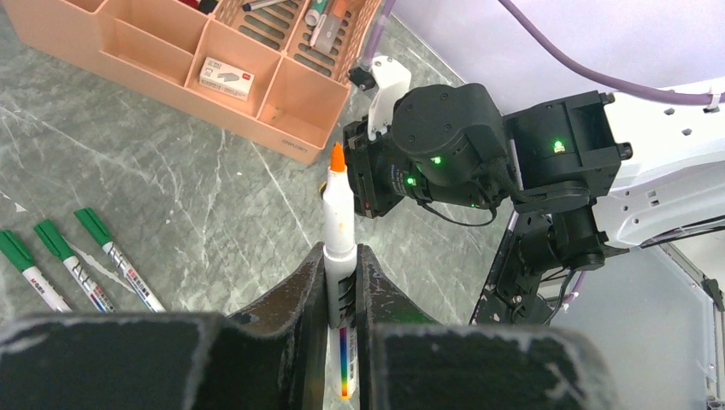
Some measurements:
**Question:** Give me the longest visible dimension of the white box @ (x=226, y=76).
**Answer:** ~0.054 m

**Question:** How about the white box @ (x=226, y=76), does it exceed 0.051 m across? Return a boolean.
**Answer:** False

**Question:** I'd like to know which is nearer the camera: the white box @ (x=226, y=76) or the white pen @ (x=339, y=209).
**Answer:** The white pen

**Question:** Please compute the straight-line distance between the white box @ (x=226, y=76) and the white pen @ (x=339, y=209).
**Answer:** ~0.379 m

